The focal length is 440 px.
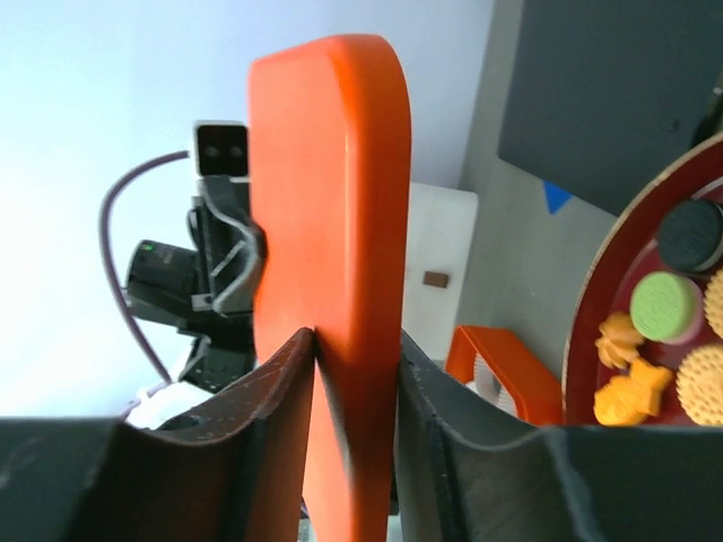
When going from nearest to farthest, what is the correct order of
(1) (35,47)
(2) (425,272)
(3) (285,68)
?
(3) (285,68) < (2) (425,272) < (1) (35,47)

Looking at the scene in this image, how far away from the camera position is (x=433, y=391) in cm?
9.1

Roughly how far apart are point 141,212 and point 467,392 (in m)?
0.834

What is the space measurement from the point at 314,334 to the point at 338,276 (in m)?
0.031

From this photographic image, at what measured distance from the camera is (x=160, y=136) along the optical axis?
30.39 inches

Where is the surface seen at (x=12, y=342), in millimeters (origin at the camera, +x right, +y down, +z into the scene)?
(-663, 129, 832)

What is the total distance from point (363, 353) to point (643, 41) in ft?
1.209

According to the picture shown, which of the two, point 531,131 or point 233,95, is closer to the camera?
point 531,131

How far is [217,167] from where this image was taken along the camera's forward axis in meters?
0.346

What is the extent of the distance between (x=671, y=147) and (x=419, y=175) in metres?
0.549

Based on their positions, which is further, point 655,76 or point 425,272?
point 425,272

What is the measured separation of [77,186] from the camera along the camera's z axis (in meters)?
0.778

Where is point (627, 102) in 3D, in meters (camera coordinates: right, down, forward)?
(0.211, -0.137, 0.347)

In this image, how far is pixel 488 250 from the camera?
1.978 ft

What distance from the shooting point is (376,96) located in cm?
9.7

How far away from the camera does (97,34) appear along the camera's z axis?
72.5cm

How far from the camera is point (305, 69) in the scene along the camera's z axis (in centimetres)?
12.5

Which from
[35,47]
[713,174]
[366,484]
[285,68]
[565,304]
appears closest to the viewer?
[366,484]

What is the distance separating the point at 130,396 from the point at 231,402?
3.079ft

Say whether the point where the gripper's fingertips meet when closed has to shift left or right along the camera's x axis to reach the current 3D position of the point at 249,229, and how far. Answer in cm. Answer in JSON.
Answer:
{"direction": "left", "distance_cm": 5.7}

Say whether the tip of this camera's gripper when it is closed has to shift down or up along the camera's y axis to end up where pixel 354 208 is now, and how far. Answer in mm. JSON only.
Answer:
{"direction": "up", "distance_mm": 35}

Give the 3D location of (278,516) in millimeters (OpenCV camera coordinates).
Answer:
(-14, 39, 72)

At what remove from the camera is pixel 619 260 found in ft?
1.082

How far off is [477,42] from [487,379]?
0.606 metres

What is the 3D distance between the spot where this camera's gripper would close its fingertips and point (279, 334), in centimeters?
6.8

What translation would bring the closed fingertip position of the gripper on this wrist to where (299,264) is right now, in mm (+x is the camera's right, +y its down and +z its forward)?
(-18, -24, 6)

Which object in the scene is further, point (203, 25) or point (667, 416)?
point (203, 25)
